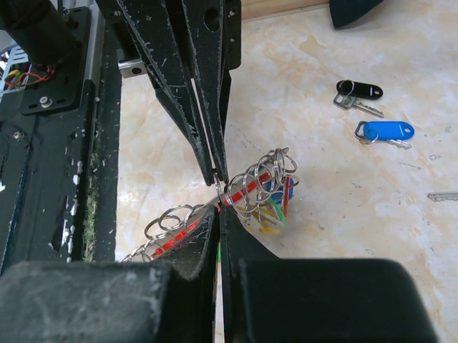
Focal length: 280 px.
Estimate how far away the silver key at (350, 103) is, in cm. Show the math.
Actual size: about 4.7 cm
Edge pixels: (334, 99), (378, 110)
Apparent size = sqrt((378 - 334)^2 + (110 - 99)^2) = 45 px
Depth = focal length * actual size / apparent size = 280 * 4.7 / 45 = 29.2 cm
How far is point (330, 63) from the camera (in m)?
0.331
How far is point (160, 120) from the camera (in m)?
0.320
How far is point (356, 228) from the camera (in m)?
0.242
